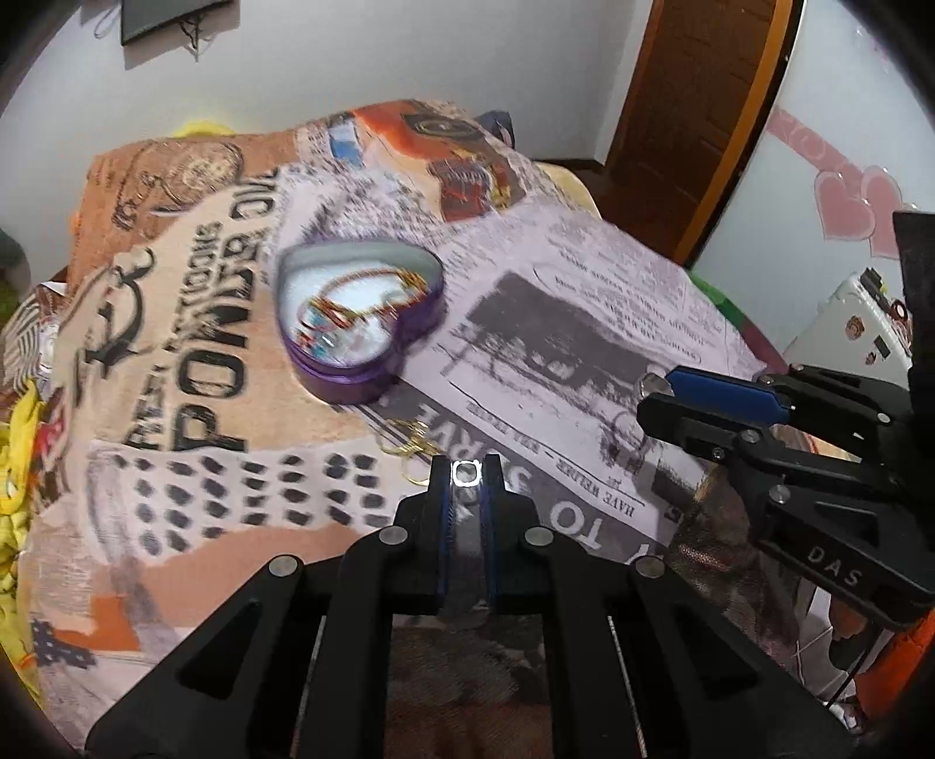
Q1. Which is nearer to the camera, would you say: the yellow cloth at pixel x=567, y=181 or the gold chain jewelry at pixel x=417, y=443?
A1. The gold chain jewelry

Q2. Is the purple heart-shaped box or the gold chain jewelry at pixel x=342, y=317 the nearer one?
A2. The gold chain jewelry

